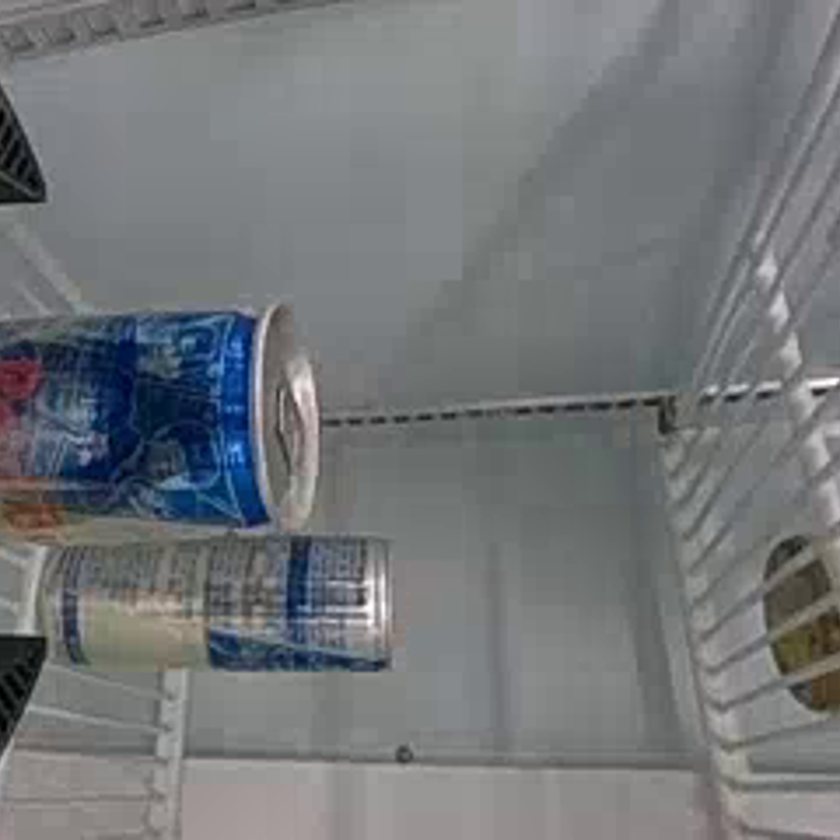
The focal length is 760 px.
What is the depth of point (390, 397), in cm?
43.6
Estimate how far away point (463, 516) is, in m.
0.459
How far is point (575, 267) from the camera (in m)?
0.324
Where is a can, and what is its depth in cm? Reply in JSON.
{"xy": [232, 603], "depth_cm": 28.0}
